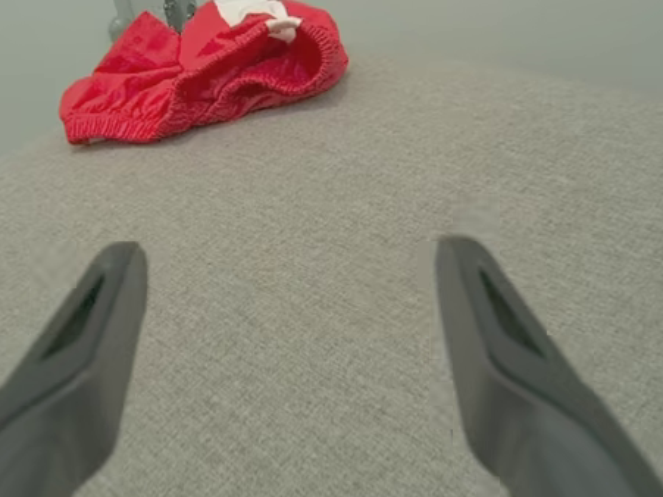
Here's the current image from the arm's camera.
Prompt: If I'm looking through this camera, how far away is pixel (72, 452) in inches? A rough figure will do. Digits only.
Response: 3

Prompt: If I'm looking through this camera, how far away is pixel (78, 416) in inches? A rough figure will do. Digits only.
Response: 3

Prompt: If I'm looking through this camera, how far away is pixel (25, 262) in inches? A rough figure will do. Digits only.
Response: 14

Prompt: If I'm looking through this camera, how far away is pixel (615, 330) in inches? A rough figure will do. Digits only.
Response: 10

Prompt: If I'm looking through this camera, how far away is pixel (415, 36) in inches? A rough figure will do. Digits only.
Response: 34

